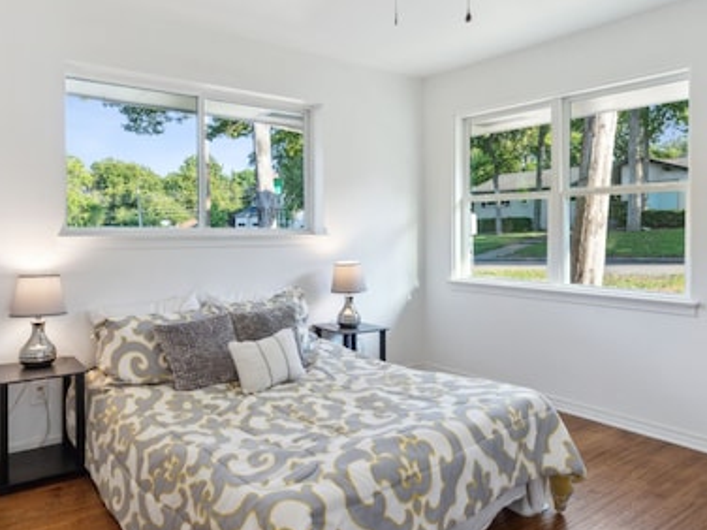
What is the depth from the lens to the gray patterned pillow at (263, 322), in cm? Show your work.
Opposite edges: (232, 328), (296, 317)
Physical size across the line of sight ≈ 36.6 cm
Size in pixels = √((296 - 232)² + (328 - 317)²) = 65 px
Focal length ≈ 570 px
Depth = focal length · physical size / size in pixels = 570 · 36.6 / 65 = 321.0 cm
